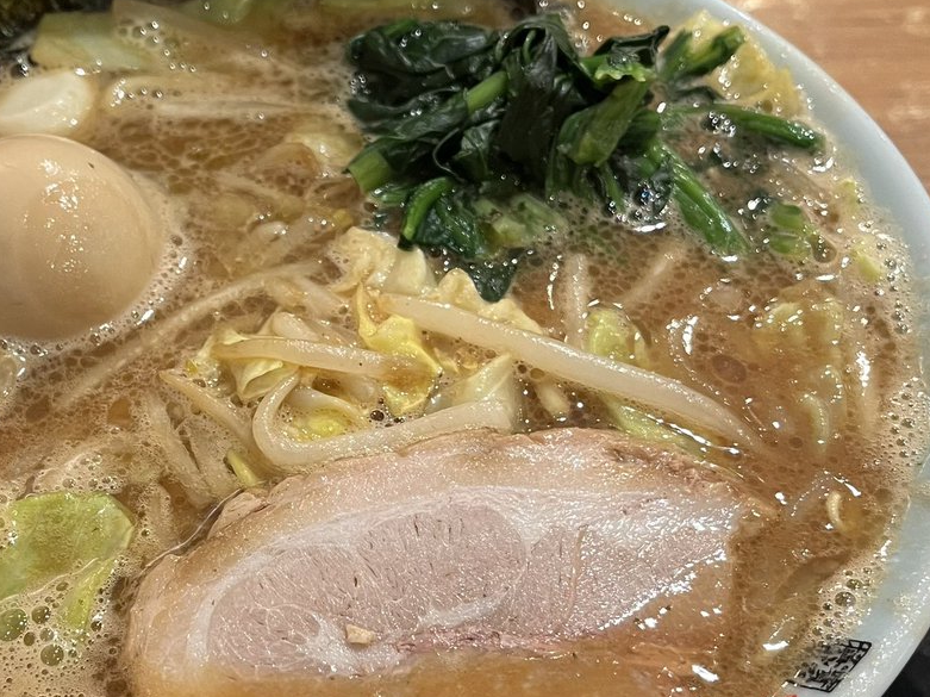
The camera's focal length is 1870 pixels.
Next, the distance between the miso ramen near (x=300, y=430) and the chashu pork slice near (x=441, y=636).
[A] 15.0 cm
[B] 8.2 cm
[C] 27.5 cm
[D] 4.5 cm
D
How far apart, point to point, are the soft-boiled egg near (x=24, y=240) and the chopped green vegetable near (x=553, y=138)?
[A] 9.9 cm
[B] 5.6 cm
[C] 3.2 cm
A
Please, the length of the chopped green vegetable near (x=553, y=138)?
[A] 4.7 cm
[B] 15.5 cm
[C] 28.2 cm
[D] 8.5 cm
D
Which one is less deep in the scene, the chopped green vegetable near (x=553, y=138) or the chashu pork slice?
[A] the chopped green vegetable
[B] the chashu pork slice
B
